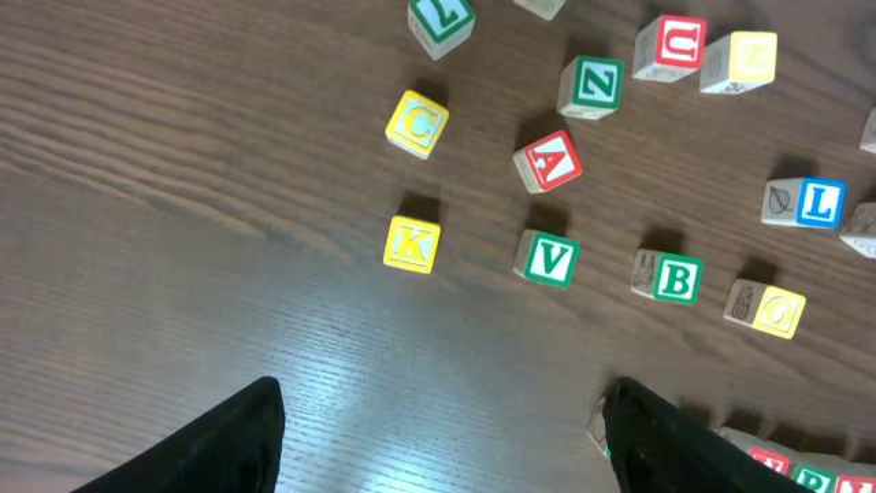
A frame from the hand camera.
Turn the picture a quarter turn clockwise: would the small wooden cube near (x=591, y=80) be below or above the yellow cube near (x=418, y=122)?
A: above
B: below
B
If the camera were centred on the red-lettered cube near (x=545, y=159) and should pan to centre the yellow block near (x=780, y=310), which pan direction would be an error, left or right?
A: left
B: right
A
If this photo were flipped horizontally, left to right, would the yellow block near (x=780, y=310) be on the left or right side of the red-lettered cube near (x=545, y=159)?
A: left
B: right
A
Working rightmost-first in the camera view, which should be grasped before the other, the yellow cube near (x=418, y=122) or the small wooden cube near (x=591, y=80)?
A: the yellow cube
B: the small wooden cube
B
